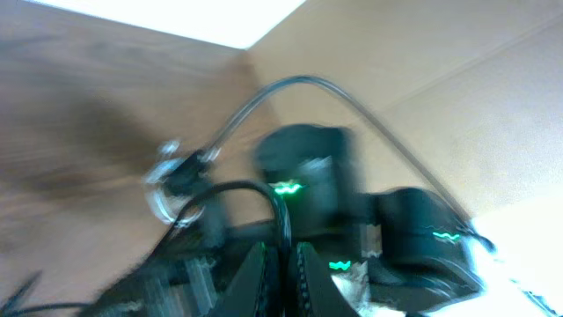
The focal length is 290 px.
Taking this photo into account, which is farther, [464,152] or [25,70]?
[464,152]

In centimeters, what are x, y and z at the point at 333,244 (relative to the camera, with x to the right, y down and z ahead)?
(3.2, 5.5, 18.2)

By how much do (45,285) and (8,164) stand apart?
6.32 inches

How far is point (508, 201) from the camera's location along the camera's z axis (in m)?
0.742

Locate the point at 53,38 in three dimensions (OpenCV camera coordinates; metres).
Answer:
(-0.385, -0.201, 0.473)

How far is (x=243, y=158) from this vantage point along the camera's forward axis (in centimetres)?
76.3

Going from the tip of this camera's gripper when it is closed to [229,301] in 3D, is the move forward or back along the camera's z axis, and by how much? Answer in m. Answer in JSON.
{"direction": "back", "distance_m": 0.036}

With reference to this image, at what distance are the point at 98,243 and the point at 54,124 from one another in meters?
0.190

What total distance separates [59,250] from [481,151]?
2.971 feet

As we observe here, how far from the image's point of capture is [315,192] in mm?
172

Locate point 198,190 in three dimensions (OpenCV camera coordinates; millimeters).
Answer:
(-68, 25, 227)

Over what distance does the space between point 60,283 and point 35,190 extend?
0.408 feet

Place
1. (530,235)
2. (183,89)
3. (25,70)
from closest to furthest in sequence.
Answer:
(25,70), (183,89), (530,235)

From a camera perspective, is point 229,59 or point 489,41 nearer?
point 489,41

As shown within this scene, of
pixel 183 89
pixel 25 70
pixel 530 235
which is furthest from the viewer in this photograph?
pixel 530 235

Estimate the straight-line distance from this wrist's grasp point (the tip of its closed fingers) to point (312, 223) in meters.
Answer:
0.085

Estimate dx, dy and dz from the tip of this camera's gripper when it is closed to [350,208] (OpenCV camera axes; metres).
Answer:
(0.042, -0.003, 0.082)

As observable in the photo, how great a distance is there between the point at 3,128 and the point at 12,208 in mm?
110

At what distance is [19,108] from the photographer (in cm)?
39.5

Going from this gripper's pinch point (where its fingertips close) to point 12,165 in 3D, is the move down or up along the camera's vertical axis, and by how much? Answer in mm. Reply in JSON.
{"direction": "up", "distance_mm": 24}

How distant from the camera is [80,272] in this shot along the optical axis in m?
0.377

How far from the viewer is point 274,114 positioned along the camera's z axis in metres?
1.002

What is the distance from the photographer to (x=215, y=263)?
0.216 meters

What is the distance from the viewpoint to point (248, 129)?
0.839 m

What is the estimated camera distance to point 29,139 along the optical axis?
0.390 meters

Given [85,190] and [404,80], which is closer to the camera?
[85,190]

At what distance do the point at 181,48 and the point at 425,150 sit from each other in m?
0.718
